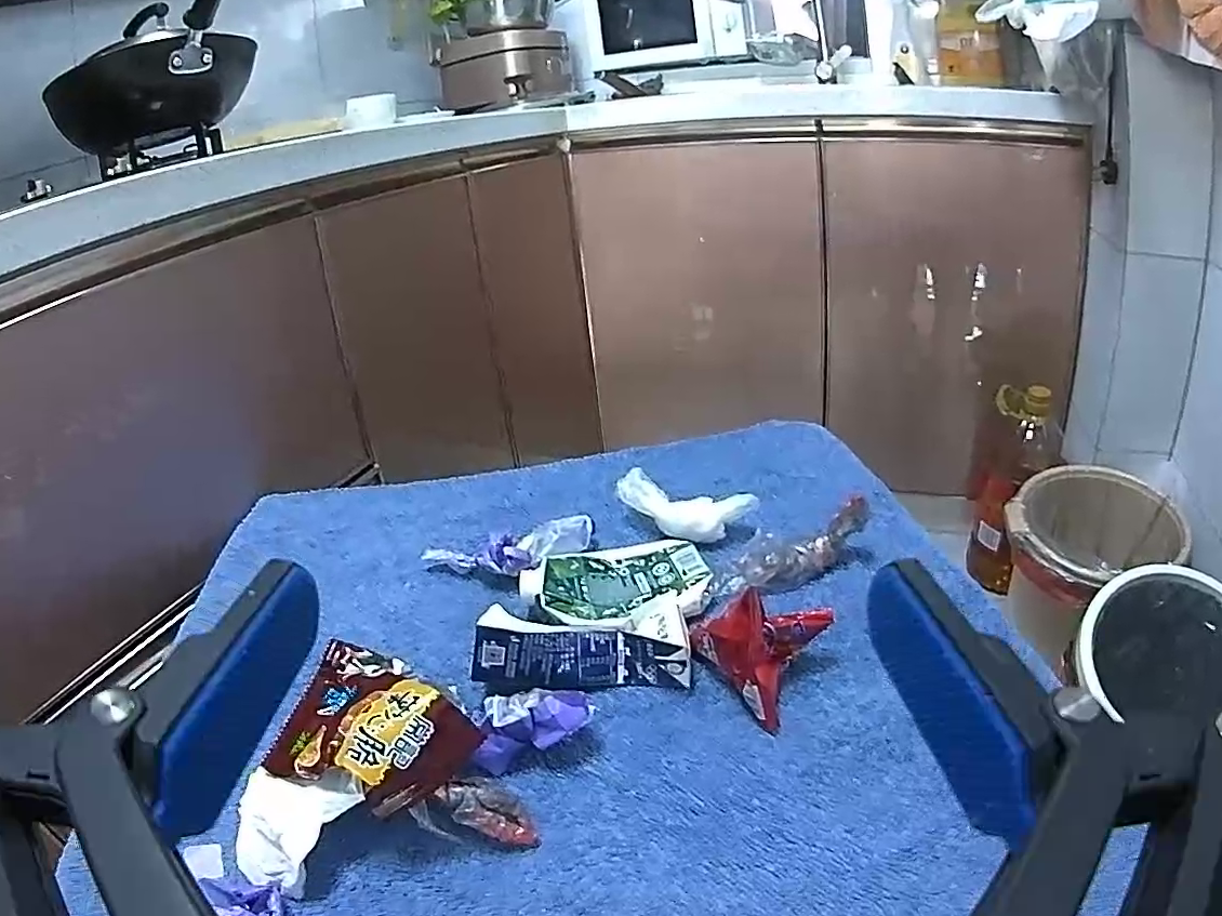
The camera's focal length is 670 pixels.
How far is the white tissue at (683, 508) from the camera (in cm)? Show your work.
True size ≈ 9.5 cm
Opposite edges: (616, 493), (734, 521)
Size in pixels = √((734 − 616)² + (521 − 493)²) = 121 px
Depth = focal length × true size / size in pixels = 670 × 9.5 / 121 = 52.6 cm
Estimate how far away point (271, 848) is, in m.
0.23
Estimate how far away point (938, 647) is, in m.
0.08
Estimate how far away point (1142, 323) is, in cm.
68.9
